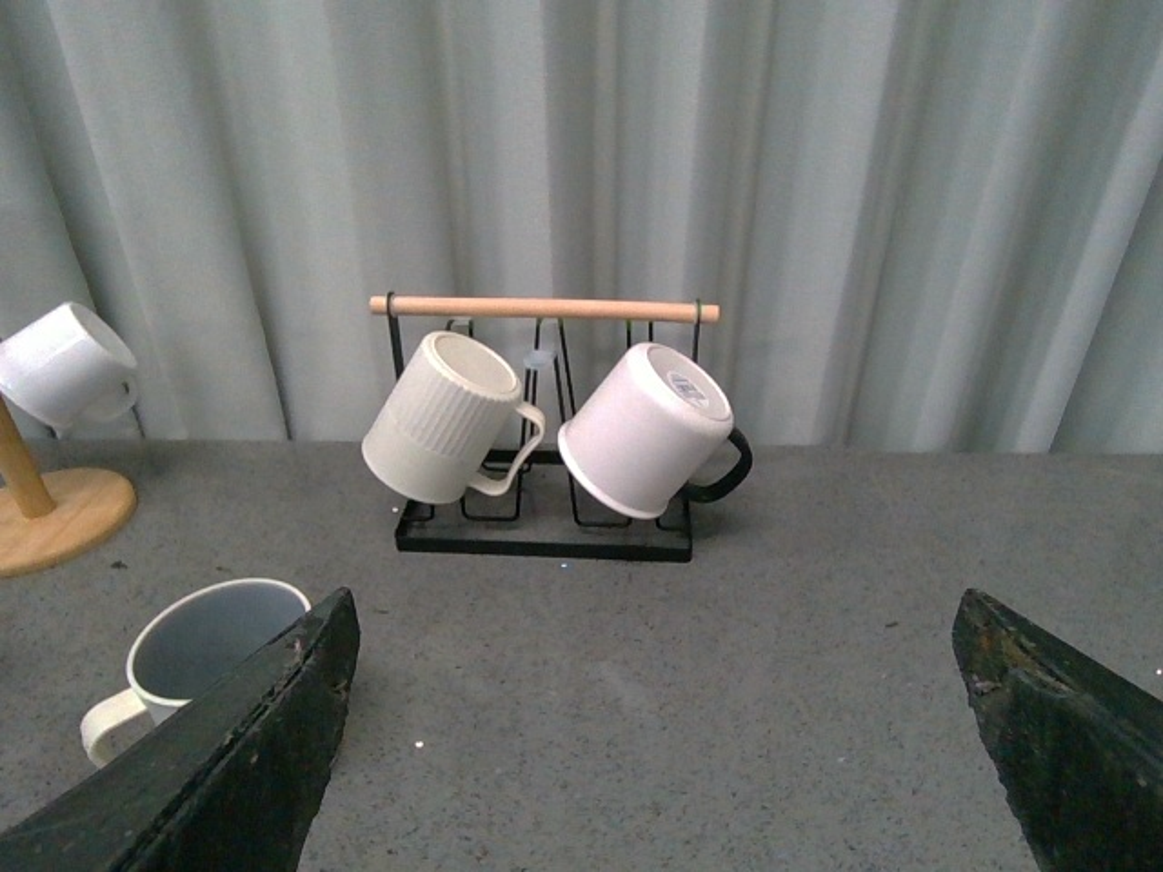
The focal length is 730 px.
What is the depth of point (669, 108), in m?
0.562
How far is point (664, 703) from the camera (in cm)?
43.1
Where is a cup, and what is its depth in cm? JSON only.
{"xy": [455, 398], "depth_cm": 46.1}
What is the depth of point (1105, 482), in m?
0.651
